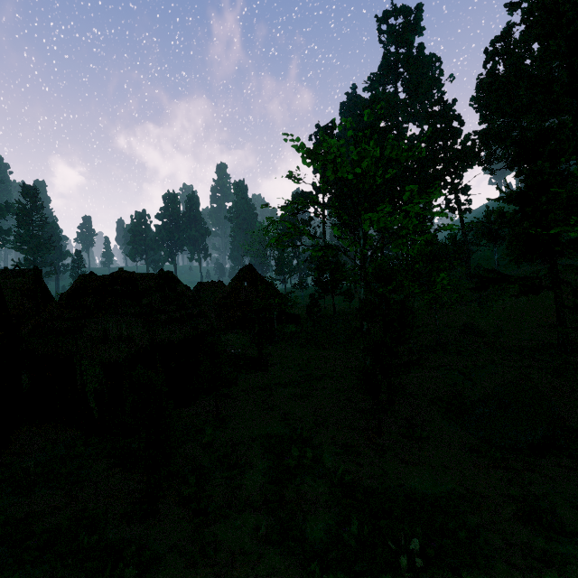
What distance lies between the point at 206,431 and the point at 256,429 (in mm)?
1933

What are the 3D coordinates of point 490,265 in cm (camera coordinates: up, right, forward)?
(437, 3828, 5481)

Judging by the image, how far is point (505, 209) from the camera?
253 feet

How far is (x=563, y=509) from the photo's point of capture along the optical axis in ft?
21.7

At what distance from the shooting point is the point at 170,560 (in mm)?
6090

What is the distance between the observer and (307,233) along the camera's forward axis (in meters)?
18.1

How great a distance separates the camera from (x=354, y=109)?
73.4 metres

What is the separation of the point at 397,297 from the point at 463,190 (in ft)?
60.0

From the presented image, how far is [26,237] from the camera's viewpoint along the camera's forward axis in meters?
74.9

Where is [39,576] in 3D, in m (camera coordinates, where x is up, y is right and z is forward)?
(-5.83, -5.06, 5.86)

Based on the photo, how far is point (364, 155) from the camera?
14031mm

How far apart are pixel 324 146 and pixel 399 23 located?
78.3 meters

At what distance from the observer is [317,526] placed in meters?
6.66

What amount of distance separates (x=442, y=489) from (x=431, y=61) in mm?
75426

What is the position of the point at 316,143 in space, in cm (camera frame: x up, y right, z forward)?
(3167, 598, 6275)

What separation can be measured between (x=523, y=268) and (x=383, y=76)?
5388 cm

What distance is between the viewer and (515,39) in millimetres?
34688
